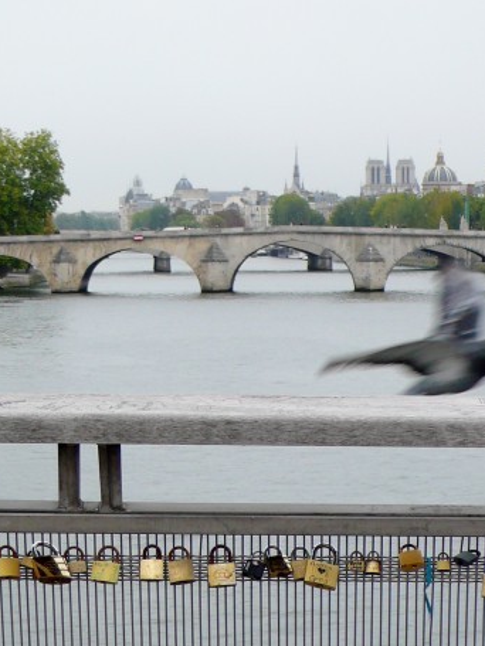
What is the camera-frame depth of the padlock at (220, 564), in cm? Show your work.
Opposite edges: (221, 544), (221, 588)
Real size across the line of sight ≈ 7.3 cm
Size in the image = 588 - 544 = 44 px
Focal length ≈ 1470 px
Distance = focal length · real size / size in the image = 1470 · 7.3 / 44 = 243.9 cm
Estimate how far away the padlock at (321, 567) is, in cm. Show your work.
Opposite edges: (321, 544), (321, 589)
Real size across the line of sight ≈ 7.6 cm
Size in the image = 589 - 544 = 45 px
Distance = focal length · real size / size in the image = 1470 · 7.6 / 45 = 248.3 cm
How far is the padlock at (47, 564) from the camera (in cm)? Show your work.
Opposite edges: (28, 566), (68, 566)
Real size across the line of sight ≈ 6.7 cm
Size in the image = 68 - 28 = 40 px
Distance = focal length · real size / size in the image = 1470 · 6.7 / 40 = 246.2 cm
